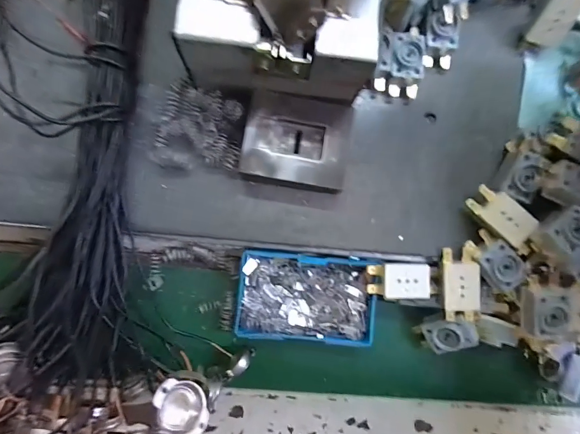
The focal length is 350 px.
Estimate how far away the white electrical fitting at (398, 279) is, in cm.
28.5
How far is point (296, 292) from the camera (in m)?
0.286
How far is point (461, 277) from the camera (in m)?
0.275
